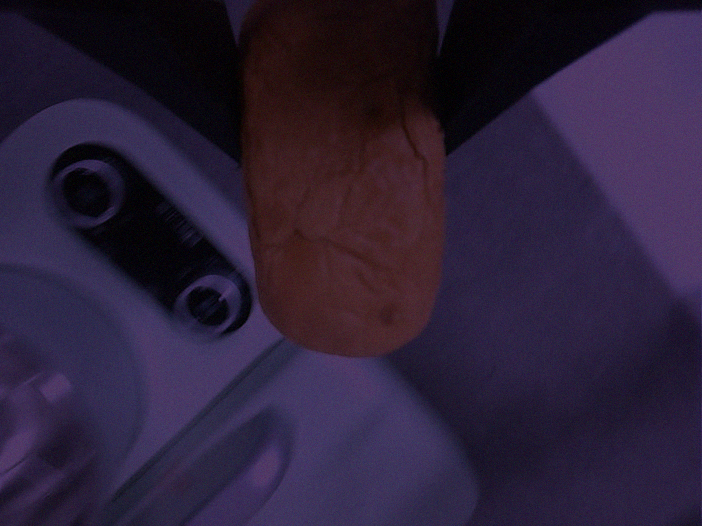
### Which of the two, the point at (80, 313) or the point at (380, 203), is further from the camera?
the point at (80, 313)

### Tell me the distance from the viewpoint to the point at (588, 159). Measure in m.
approximately 0.375 metres

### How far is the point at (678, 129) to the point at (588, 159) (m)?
approximately 0.077 metres

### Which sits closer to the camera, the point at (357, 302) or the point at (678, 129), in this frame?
the point at (357, 302)

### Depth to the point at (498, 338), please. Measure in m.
approximately 0.397 metres

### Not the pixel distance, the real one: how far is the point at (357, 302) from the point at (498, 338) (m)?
approximately 0.314 metres

